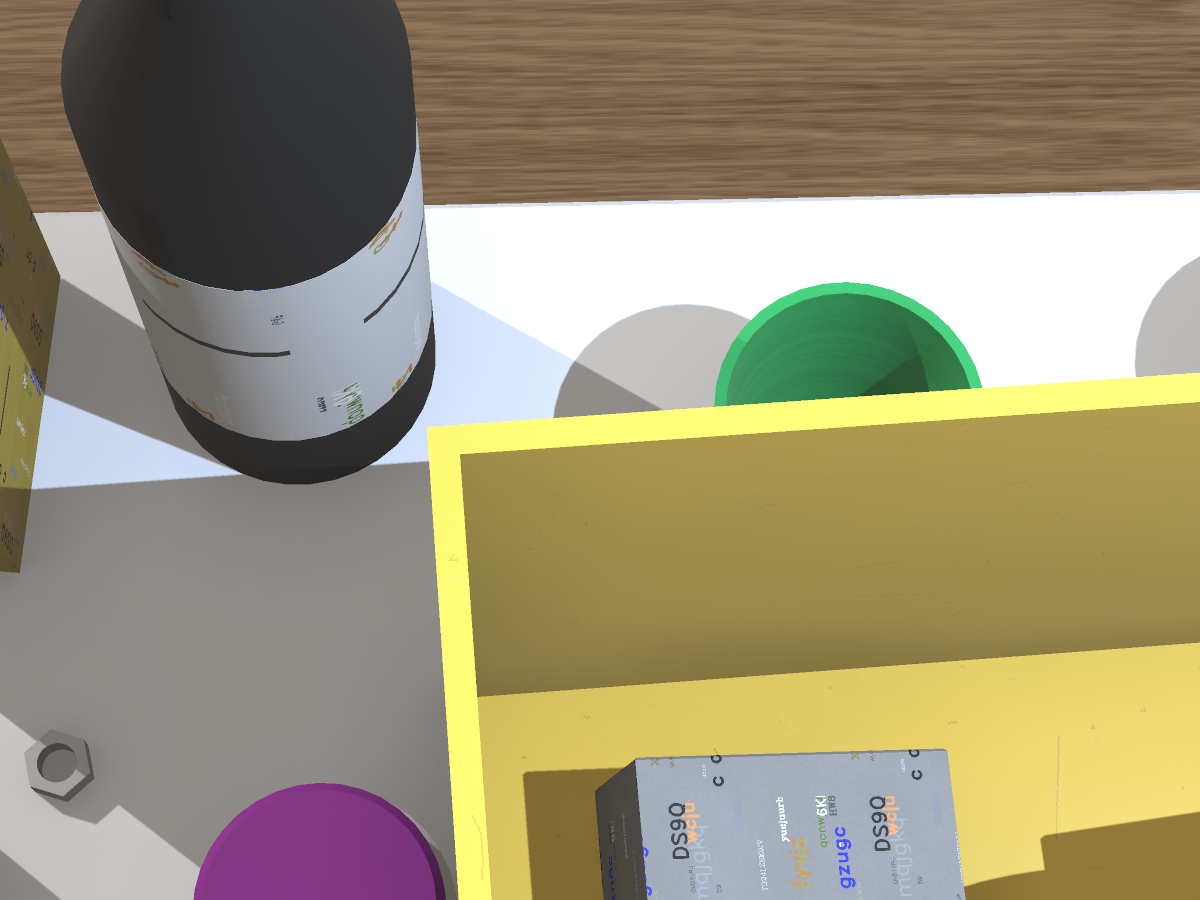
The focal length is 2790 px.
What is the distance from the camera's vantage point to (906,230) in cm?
80.0

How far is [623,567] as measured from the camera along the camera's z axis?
2.090 feet

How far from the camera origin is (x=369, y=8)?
1.944 feet

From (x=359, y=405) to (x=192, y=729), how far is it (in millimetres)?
102

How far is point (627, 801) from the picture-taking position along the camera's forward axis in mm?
697

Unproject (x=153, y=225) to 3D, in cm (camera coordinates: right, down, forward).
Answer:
(-9.7, -4.9, 60.4)

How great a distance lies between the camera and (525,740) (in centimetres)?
74.9

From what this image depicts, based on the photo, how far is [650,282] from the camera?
0.793 meters

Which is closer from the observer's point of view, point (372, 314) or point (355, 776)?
point (372, 314)

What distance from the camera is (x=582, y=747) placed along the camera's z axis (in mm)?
749

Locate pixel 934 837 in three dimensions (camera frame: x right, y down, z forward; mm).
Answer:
(84, 98, 704)

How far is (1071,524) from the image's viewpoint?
634 mm

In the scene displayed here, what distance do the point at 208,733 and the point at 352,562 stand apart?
0.061 metres

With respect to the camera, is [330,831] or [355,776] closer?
[330,831]

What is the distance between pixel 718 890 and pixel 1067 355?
0.200m

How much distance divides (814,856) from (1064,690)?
103 mm

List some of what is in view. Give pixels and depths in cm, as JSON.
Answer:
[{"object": "nut", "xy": [46, 749], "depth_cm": 74.2}]

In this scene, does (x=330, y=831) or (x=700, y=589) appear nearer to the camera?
(x=330, y=831)
